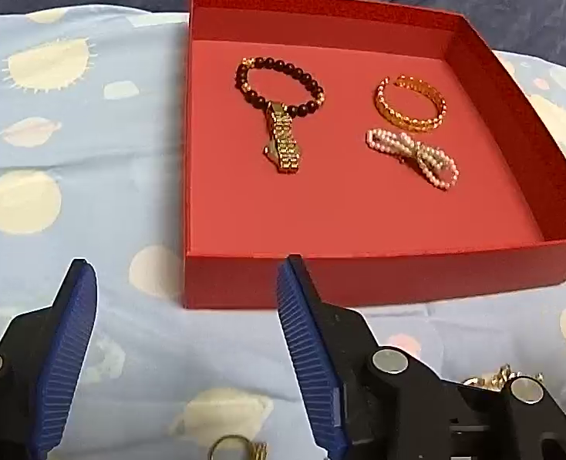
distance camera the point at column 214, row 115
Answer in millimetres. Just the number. 307
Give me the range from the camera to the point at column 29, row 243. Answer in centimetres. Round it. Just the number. 22
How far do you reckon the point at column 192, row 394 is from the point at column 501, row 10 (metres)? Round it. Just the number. 0.94
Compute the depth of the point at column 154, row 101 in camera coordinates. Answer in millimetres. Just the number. 304
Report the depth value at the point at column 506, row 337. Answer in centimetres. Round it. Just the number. 25
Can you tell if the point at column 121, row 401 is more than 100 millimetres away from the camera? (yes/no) yes
